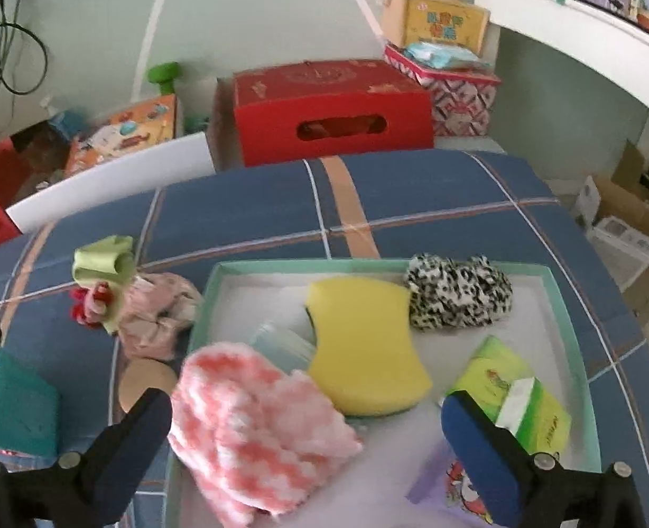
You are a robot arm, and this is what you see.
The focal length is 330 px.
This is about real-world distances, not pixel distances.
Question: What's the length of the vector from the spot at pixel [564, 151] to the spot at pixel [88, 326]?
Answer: About 142 centimetres

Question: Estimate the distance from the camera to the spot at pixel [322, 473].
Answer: About 15 centimetres

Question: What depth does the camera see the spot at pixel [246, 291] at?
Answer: About 27 centimetres

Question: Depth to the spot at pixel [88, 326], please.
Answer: About 25 centimetres

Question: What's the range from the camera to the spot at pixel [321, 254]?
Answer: About 30 centimetres

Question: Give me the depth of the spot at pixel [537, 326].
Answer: About 23 centimetres

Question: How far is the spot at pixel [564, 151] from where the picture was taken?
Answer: About 93 centimetres

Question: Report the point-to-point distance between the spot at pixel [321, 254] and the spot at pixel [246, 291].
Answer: About 8 centimetres

